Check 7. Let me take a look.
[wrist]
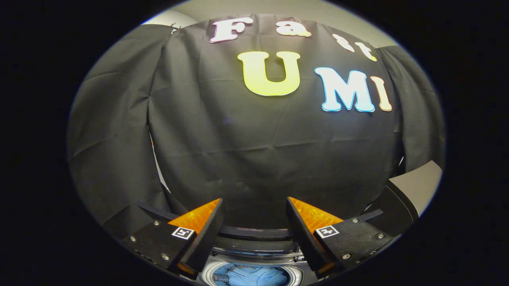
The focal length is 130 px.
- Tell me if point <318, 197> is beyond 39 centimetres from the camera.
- Yes
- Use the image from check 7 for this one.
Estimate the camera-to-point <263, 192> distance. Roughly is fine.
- 68 centimetres
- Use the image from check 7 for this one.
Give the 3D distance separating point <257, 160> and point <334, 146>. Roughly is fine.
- 43 centimetres
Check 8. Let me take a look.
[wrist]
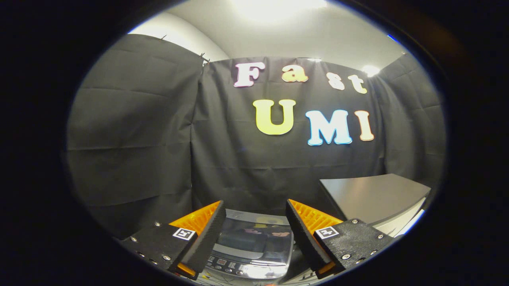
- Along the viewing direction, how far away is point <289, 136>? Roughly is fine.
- 94 centimetres
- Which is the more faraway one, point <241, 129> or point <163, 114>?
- Point <241, 129>
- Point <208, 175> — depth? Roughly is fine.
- 86 centimetres
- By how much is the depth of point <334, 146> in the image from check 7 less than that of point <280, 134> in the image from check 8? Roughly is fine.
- 32 centimetres
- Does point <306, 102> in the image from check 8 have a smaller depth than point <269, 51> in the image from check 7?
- No
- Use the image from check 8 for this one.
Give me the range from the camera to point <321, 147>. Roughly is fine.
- 89 centimetres
